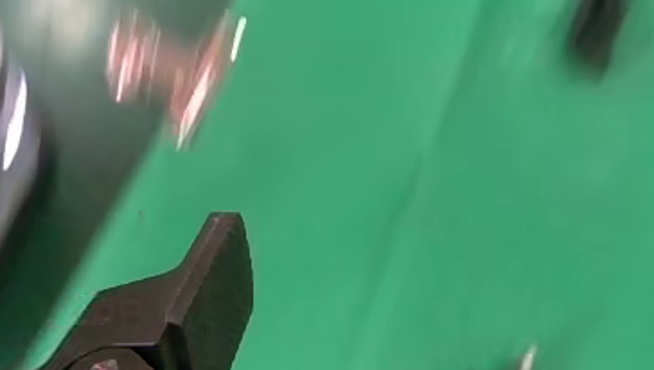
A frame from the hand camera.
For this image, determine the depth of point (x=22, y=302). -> Approx. 40.7 centimeters.
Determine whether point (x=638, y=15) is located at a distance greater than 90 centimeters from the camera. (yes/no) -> No.
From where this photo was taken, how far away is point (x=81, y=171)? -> Approx. 42.6 centimeters.
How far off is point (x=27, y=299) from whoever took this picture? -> Approx. 40.8 centimeters.
